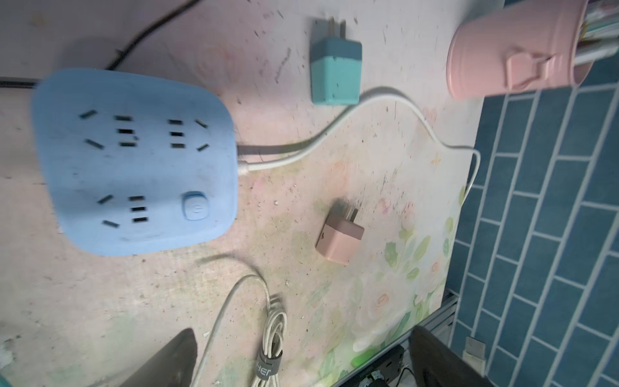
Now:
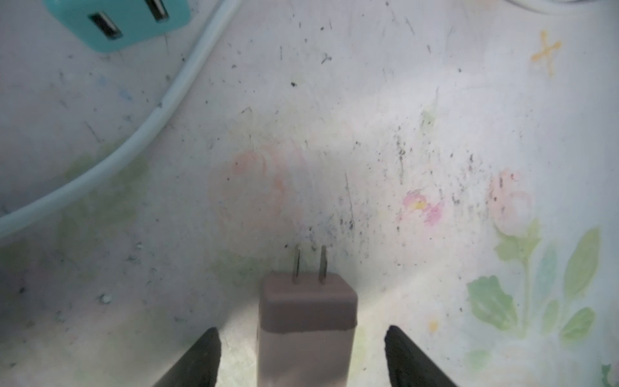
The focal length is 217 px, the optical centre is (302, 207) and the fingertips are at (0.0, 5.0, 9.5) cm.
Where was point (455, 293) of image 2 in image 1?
[381, 245]
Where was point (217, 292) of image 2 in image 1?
[312, 214]
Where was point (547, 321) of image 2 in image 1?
[404, 268]
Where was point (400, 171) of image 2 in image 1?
[381, 188]
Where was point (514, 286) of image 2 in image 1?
[399, 250]
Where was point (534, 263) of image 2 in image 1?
[408, 243]
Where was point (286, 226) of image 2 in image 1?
[341, 196]
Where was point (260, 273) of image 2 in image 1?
[327, 212]
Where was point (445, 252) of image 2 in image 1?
[384, 227]
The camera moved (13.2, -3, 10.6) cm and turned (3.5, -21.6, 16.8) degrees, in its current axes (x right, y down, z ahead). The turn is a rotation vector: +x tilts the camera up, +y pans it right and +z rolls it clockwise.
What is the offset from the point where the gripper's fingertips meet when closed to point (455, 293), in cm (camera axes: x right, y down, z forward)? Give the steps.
Same point in image 1: (381, 245)
Lens distortion: small
Without the rotation = (381, 245) rotated by (-3.5, 21.6, -16.8) degrees = (508, 225)
Shift in y = 225 − 293 = -68 px
Pixels from centre = 225 − 207 = 18 px
Depth = (focal length × move down − pixels from centre × move ahead) / shift = (217 × (-3) − 18 × 10.6) / (-68) = (-651 − 190.8) / (-68) = -841.8 / (-68) = 12.4 cm
Right of the camera ≈ 8.8 cm
Down from the camera ≈ 4.6 cm
Offset = (right, down, depth) − fingertips = (8.8, 4.6, 12.4) − (0.0, 5.0, 9.5) = (8.8, -0.4, 2.9) cm
Is that point where the fingertips would close? no
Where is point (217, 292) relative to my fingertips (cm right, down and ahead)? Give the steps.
Same point in image 1: (312, 214)
Lens distortion: small
Without the rotation = (312, 214) rotated by (-3.5, 21.6, -16.8) degrees = (403, 212)
Shift in x = 403 − 217 = 186 px
Pixels from centre = 403 − 302 = 101 px
Depth = (focal length × move right − pixels from centre × move ahead) / shift = (217 × 13.2 − 101 × 10.6) / 186 = (2864.4 − 1070.6) / 186 = 1793.8 / 186 = 9.6 cm
Right of the camera ≈ -3.8 cm
Down from the camera ≈ 3.5 cm
Offset = (right, down, depth) − fingertips = (-3.8, 3.5, 9.6) − (0.0, 5.0, 9.5) = (-3.8, -1.5, 0.1) cm
Is that point where the fingertips would close? maybe
